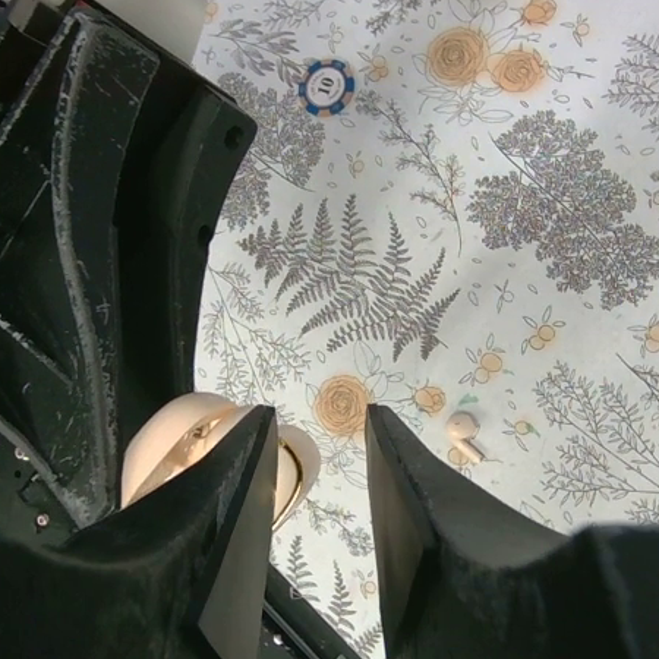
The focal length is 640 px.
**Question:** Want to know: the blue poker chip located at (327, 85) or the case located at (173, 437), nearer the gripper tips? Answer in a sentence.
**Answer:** Weighing the blue poker chip located at (327, 85) against the case located at (173, 437), the one closer to the hand is the case.

